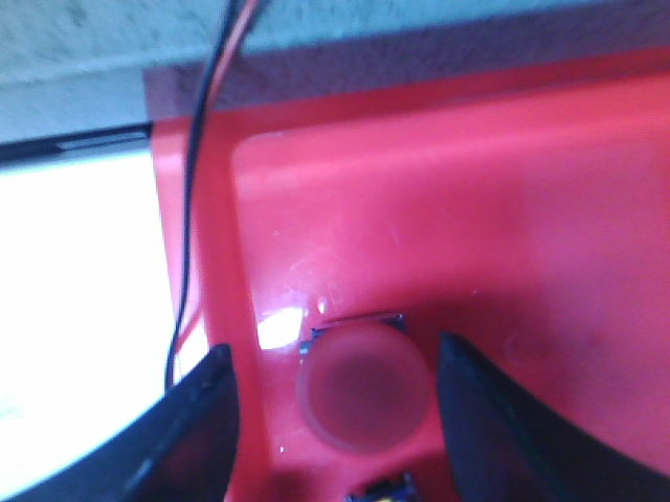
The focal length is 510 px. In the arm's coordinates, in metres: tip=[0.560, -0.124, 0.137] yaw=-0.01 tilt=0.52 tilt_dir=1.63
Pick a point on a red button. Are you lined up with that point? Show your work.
Red button: at (361, 382)
Where the gripper would land: (348, 369)
Gap right in the picture ≈ 0.003 m
Gap up in the picture ≈ -0.003 m
Picture right, in the arm's axes = (cos(yaw), sin(yaw)) = (cos(-0.01), sin(-0.01)) = (1.000, -0.010)
Picture up, in the arm's axes = (-sin(yaw), cos(yaw)) = (0.010, 1.000)
Move = gap right · picture right + gap up · picture up = 0.003 · (1.000, -0.010) + (-0.003) · (0.010, 1.000) = (0.003, -0.003) m
Target = tip + move = (0.560, -0.124) + (0.003, -0.003) = (0.563, -0.127) m
Distance to move = √(0.003² + (-0.003)²) = 0.004 m
Lined up (within 0.02 m)? 0.004 < 0.02, so yes
